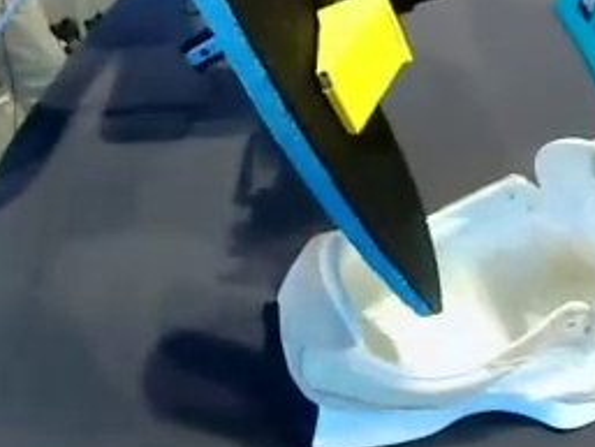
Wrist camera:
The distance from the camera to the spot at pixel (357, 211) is 4.1 inches.
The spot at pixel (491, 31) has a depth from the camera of 21.8 inches.
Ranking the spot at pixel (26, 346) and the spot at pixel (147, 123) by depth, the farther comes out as the spot at pixel (147, 123).
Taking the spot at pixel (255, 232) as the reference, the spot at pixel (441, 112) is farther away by 3.4 inches.
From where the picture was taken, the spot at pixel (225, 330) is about 11.9 inches away.
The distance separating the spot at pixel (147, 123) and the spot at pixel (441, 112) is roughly 10.7 inches.
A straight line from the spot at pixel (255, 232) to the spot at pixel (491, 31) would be 16.5 inches long.
